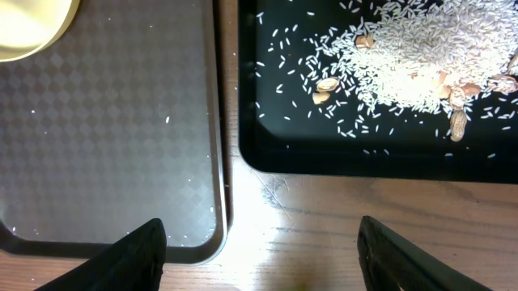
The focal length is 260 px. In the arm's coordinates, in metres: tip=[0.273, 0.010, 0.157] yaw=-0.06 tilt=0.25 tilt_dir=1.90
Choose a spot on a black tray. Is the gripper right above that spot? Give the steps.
Black tray: at (299, 145)
Going straight down, the gripper lands at: (273, 146)
Error right in the picture ≈ 0.025 m
Error up in the picture ≈ 0.001 m
Picture right, in the arm's axes = (cos(yaw), sin(yaw)) = (cos(-0.06), sin(-0.06)) = (0.998, -0.060)
Picture up, in the arm's axes = (-sin(yaw), cos(yaw)) = (0.060, 0.998)
Move = error right × picture right + error up × picture up = 0.025 × (0.998, -0.060) + 0.001 × (0.060, 0.998) = (0.025, -0.001) m
Target = tip + move = (0.273, 0.010) + (0.025, -0.001) = (0.298, 0.009) m
Length of the move = √(0.025² + (-0.001)²) = 0.025 m
Lined up (within 0.02 m)? 0.025 ≥ 0.02, so no
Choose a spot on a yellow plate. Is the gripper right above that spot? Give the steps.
Yellow plate: at (35, 19)
Going straight down, the gripper lands at: (273, 146)
Error right in the picture ≈ -0.233 m
Error up in the picture ≈ 0.121 m
Picture right, in the arm's axes = (cos(yaw), sin(yaw)) = (cos(-0.06), sin(-0.06)) = (0.998, -0.060)
Picture up, in the arm's axes = (-sin(yaw), cos(yaw)) = (0.060, 0.998)
Move = error right × picture right + error up × picture up = -0.233 × (0.998, -0.060) + 0.121 × (0.060, 0.998) = (-0.225, 0.135) m
Target = tip + move = (0.273, 0.010) + (-0.225, 0.135) = (0.048, 0.145) m
Length of the move = √((-0.225)² + 0.135²) = 0.262 m
Lined up (within 0.02 m)? 0.262 ≥ 0.02, so no
